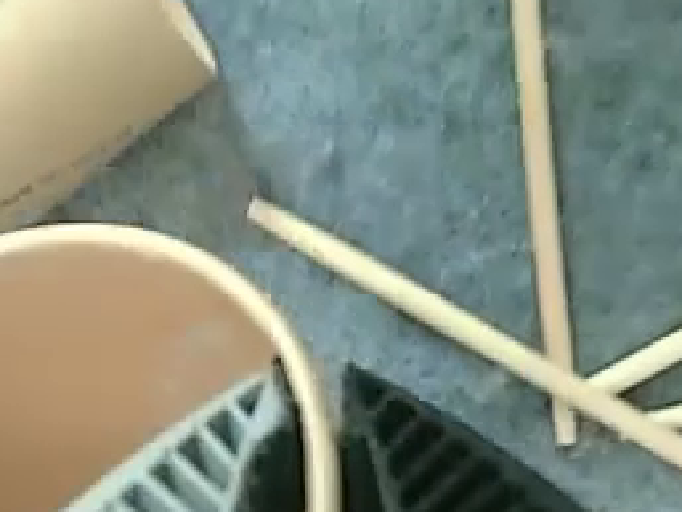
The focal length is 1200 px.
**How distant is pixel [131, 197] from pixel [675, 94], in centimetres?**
roughly 11.6cm

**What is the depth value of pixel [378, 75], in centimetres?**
roughly 24.9cm

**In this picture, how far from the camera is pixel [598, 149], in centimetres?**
roughly 24.4cm

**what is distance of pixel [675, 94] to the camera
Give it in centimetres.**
roughly 23.9cm

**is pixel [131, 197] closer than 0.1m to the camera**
nope

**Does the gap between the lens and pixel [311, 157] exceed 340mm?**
nope

